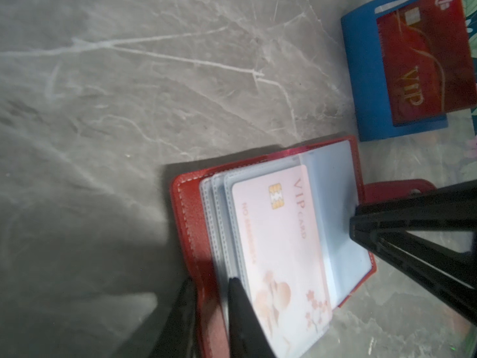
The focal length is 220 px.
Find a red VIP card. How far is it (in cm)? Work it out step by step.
Location: (423, 31)
Opposite edges: (416, 1), (436, 115)
Span in the image = √((436 - 416)² + (115 - 1)²) = 116 px
Physical span ≈ 8.6 cm
Distance = focal length · physical span / span in the image = 220 · 8.6 / 116 = 16.3 cm
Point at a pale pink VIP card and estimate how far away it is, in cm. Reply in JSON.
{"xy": [273, 202], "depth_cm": 10.7}
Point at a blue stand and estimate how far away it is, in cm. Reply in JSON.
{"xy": [362, 44], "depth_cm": 18.2}
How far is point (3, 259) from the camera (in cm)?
6.8
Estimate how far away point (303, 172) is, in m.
0.121
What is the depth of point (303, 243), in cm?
11.6
